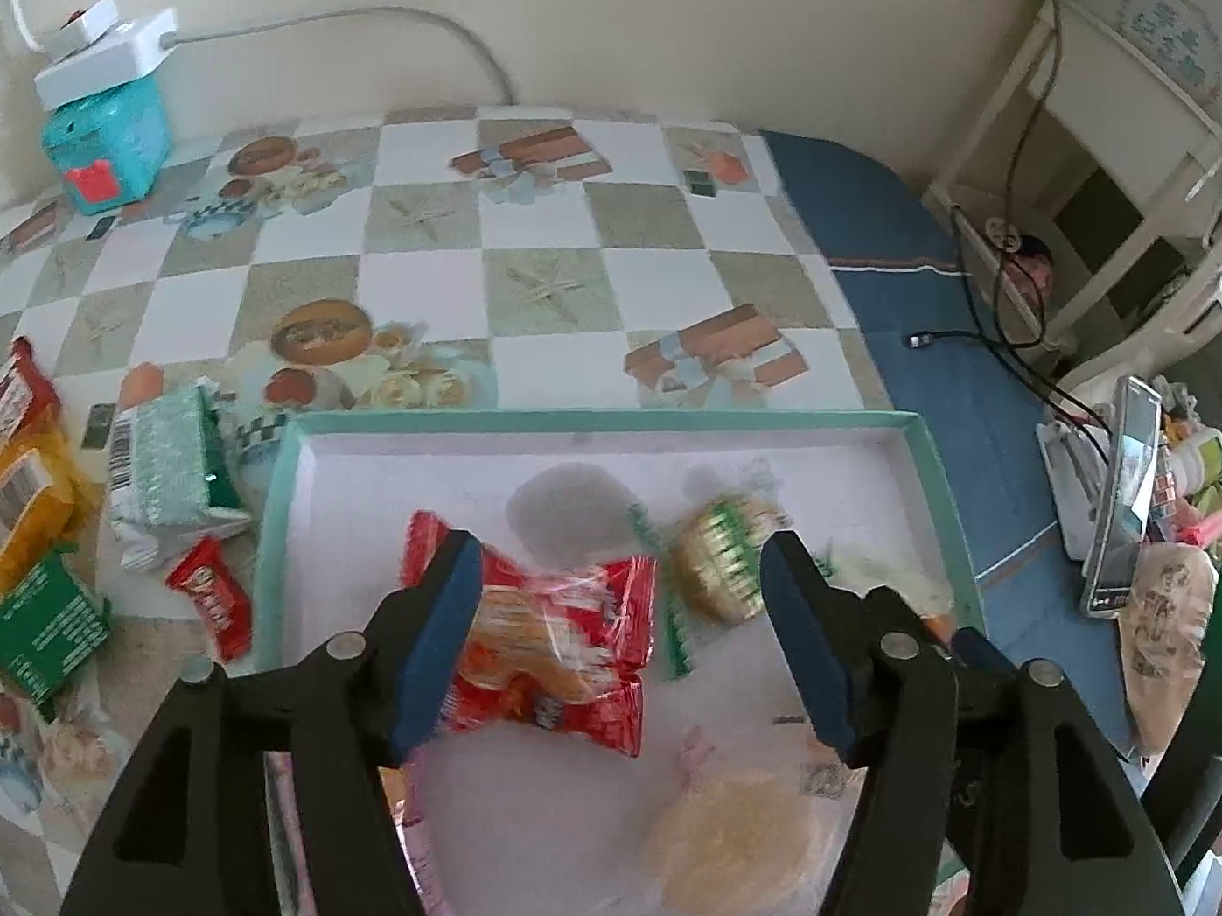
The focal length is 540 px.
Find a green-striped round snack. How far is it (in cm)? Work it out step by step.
Pixel: (722, 559)
Edges: (706, 615), (741, 493)
Size in the image = √((741 - 706)² + (615 - 493)²) = 127 px
Real size ≈ 5.0 cm
Distance from the camera = focal length · real size / size in the image = 540 · 5.0 / 127 = 21.3 cm
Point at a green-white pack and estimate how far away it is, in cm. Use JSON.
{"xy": [175, 476], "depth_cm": 15.2}
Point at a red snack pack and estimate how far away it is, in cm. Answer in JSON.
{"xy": [551, 642], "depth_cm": 14.7}
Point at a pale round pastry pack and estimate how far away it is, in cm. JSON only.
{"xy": [735, 835], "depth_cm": 11.9}
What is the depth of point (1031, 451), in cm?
30.4
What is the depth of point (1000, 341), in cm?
35.7
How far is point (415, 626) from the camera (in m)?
0.08
